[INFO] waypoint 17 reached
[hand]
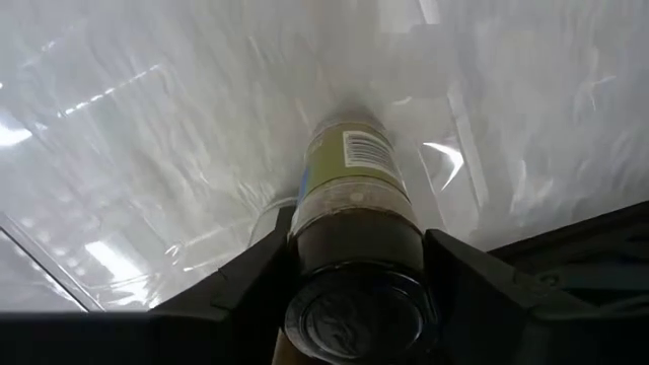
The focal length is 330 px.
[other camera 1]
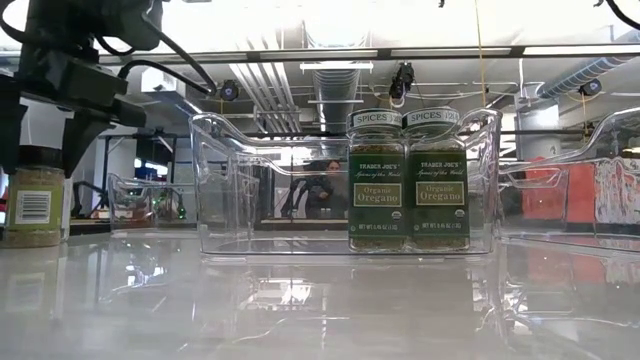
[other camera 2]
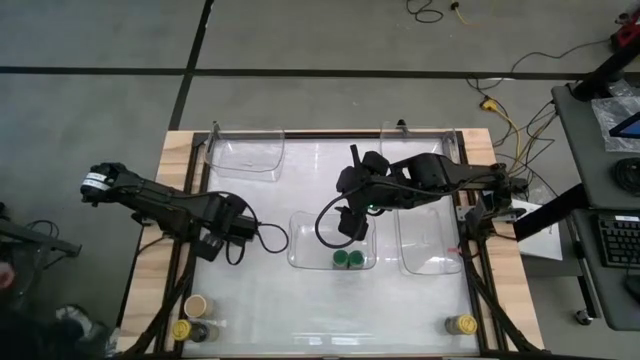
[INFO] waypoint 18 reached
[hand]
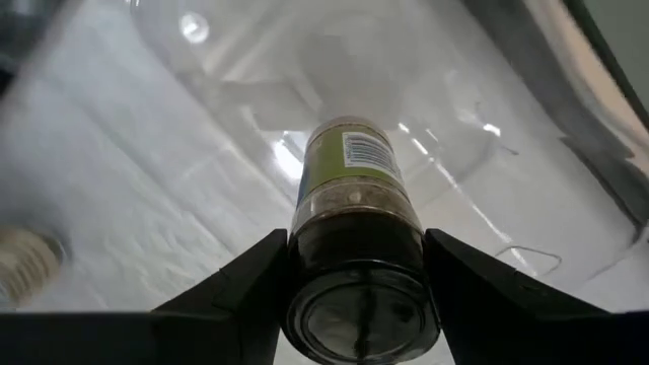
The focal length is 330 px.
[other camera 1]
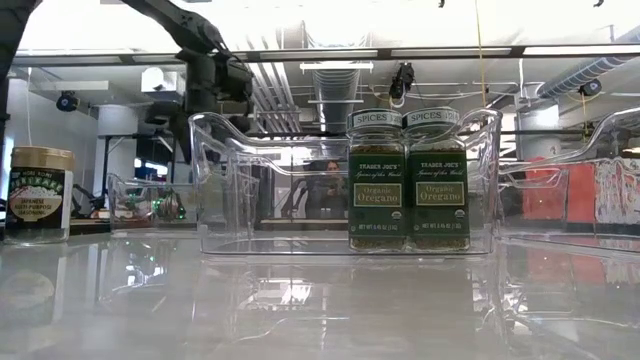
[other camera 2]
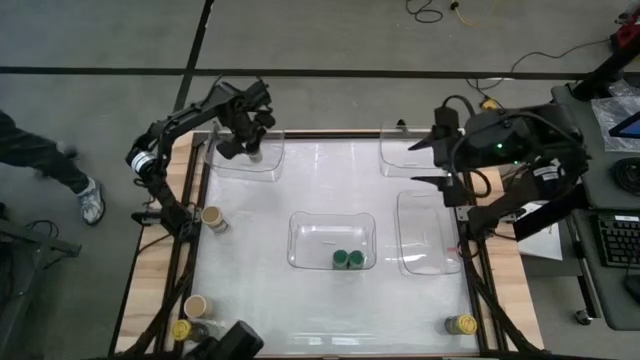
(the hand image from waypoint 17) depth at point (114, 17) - 146 mm
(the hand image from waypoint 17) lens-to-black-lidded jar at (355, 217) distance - 93 mm
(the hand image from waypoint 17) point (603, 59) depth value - 152 mm
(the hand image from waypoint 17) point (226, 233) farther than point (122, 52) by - 55 mm
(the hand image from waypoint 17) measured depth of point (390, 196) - 105 mm
